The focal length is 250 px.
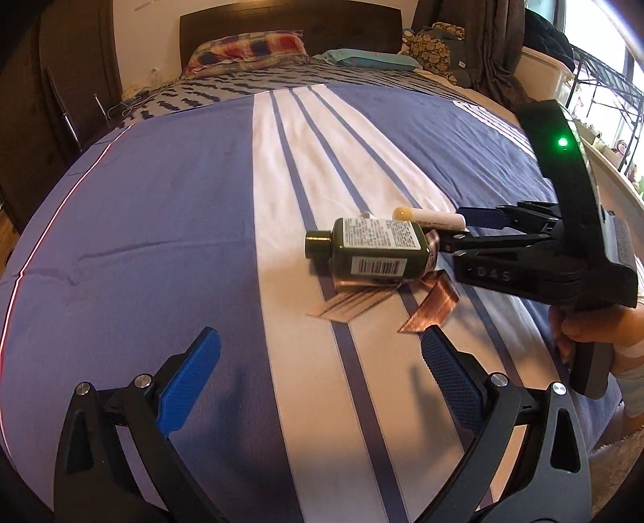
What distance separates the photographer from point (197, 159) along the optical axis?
0.979ft

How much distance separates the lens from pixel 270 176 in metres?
0.265

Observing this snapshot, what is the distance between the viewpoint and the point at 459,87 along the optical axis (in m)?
0.953

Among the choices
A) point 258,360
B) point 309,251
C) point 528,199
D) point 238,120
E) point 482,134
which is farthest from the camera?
point 482,134

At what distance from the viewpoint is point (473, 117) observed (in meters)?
0.551

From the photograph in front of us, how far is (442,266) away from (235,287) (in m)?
0.161

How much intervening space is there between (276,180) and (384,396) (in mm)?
229

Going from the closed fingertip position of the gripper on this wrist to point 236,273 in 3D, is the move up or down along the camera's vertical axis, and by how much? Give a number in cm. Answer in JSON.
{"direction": "up", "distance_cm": 2.4}

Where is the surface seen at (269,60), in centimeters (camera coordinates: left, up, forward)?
(26.8, 99.7, 92.6)

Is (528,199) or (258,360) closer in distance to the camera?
(258,360)

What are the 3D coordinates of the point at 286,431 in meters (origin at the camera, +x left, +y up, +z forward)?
(0.019, -0.093, 0.110)

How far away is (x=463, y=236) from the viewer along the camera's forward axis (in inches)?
6.30

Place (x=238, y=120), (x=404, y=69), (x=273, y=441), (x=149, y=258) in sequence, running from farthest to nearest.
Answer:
1. (x=404, y=69)
2. (x=238, y=120)
3. (x=149, y=258)
4. (x=273, y=441)

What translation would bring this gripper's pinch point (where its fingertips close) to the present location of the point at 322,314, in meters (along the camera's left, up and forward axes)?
(0.000, -0.001, 0.028)

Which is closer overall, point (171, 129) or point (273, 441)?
point (273, 441)

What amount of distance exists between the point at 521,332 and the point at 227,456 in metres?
0.216

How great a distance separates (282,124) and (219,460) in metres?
0.438

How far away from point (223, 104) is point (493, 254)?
639 mm

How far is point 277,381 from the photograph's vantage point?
13.0cm

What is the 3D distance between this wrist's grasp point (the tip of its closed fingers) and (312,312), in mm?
30

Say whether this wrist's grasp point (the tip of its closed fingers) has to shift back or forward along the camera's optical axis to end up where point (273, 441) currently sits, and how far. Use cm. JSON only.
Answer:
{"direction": "back", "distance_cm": 2.5}

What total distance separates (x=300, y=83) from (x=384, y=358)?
0.807 metres

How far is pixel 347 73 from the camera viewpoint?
0.812 metres

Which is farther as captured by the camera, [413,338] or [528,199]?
[528,199]

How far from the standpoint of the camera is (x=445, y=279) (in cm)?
15.7

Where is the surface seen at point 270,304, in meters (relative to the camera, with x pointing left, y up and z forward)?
(0.035, -0.030, 0.163)

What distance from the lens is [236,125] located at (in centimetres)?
38.0
